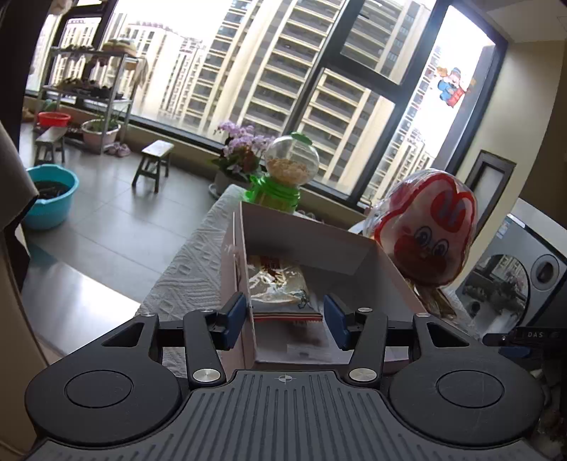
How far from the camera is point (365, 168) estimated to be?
1.999 m

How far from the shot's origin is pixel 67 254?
0.782 metres

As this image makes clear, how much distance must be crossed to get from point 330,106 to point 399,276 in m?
1.853

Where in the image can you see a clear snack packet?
(276, 284)

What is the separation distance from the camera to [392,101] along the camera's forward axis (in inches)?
68.14

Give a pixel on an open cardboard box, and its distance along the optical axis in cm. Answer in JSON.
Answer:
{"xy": [312, 227], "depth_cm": 31.4}

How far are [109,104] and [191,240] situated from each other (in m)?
1.809

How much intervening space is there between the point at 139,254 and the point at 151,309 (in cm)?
93.5

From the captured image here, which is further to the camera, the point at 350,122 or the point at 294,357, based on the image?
the point at 350,122

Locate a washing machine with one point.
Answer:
(514,277)

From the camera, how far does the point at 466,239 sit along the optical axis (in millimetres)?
423

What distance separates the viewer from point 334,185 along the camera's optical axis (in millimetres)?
2164

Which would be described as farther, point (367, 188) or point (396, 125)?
point (367, 188)

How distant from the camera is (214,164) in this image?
1.897 meters

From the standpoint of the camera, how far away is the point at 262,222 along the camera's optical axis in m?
0.298

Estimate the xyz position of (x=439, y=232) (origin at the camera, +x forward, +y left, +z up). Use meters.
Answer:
(0.411, -0.273, 0.002)

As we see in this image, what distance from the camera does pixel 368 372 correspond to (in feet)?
0.203

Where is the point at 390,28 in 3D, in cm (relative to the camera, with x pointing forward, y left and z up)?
(145.3, -81.3, 157.6)

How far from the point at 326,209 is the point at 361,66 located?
1158 mm

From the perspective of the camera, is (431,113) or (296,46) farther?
(431,113)
